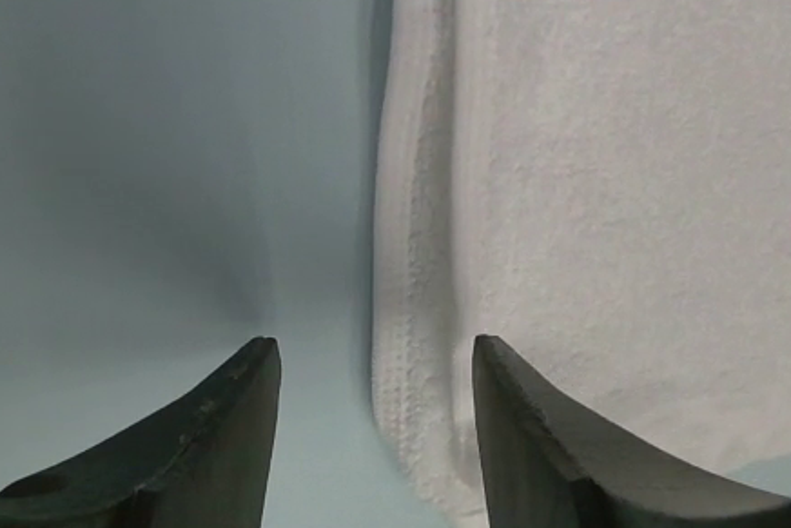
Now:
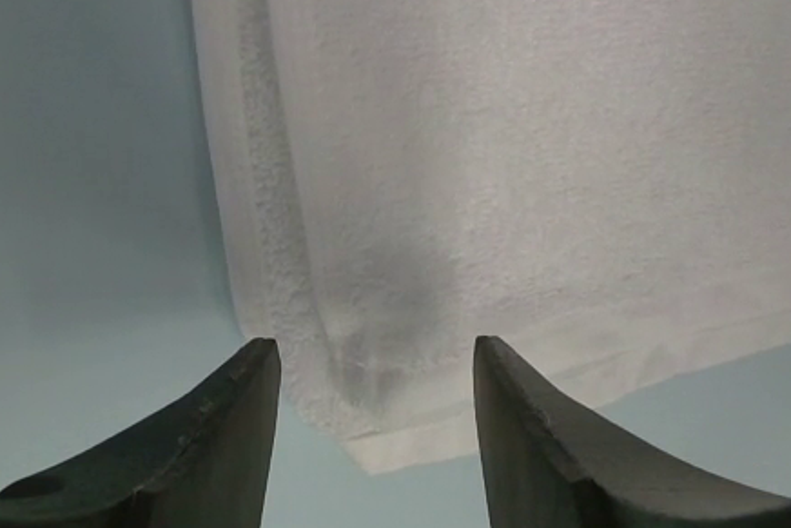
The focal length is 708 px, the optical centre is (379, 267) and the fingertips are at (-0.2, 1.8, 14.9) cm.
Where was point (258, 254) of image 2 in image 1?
[400, 340]
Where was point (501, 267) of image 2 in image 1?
[615, 361]
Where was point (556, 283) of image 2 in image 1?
[661, 377]
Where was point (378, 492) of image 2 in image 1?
out of view
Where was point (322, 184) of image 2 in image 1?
[470, 282]
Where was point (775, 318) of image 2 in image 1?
out of view
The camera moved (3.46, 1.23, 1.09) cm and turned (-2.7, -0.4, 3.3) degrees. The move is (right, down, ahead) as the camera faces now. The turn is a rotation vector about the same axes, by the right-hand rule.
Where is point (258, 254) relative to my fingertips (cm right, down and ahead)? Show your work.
In image 1: (400, 340)
Lens distortion: small
Without the rotation = (400, 340) rotated by (2.7, 0.4, -3.3) degrees = (408, 305)
Shift in x = 408 − 258 = 150 px
Pixels from centre = 408 − 379 = 29 px
Depth = (focal length × move right − pixels from centre × move ahead) / shift = (708 × 3.46 − 29 × 1.09) / 150 = (2449.68 − 31.61) / 150 = 2418.07 / 150 = 16.1 cm
Right of the camera = (x − centre x) × depth / focal length = (258 − 379) × 16.1 / 708 = -2.8 cm
Down from the camera = (y − centre y) × depth / focal length = (254 − 267) × 16.1 / 708 = -0.3 cm
From the fingertips = (right, down, depth) − fingertips = (-2.8, -0.3, 16.1) − (-0.2, 1.8, 14.9) = (-2.6, -2.1, 1.2) cm
If I closed now, would that point be between the fingertips? no
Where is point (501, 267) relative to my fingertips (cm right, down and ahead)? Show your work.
In image 1: (615, 361)
Lens distortion: small
Without the rotation = (615, 361) rotated by (2.7, 0.4, -3.3) degrees = (623, 314)
Shift in x = 623 − 501 = 122 px
Pixels from centre = 623 − 379 = 244 px
Depth = (focal length × move right − pixels from centre × move ahead) / shift = (708 × 3.46 − 244 × 1.09) / 122 = (2449.68 − 265.96) / 122 = 2183.72 / 122 = 17.9 cm
Right of the camera = (x − centre x) × depth / focal length = (501 − 379) × 17.9 / 708 = 3.1 cm
Down from the camera = (y − centre y) × depth / focal length = (267 − 267) × 17.9 / 708 = 0.0 cm
From the fingertips = (right, down, depth) − fingertips = (3.1, 0.0, 17.9) − (-0.2, 1.8, 14.9) = (3.3, -1.8, 3.0) cm
If I closed now, would that point be between the fingertips? no
